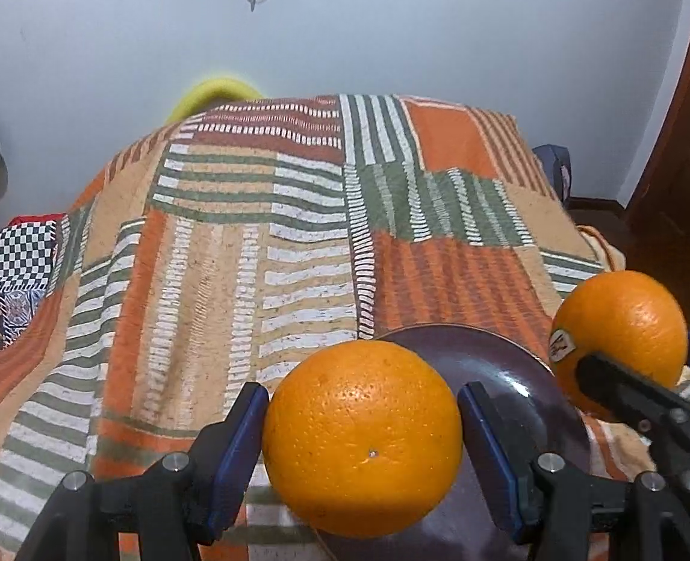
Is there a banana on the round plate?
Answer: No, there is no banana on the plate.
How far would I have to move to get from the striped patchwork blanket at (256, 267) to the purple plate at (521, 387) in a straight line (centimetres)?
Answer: 23.4
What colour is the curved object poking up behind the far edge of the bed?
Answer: The curved object is yellow.
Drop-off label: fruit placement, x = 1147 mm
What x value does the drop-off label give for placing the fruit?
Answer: The label gives an x value of 1147 mm.
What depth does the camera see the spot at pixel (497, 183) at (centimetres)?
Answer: 44.8
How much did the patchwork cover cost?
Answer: Can't tell from the photo.
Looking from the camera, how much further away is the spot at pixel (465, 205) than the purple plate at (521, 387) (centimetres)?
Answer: 16.7
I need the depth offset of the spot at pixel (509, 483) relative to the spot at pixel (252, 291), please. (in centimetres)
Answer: -23.6
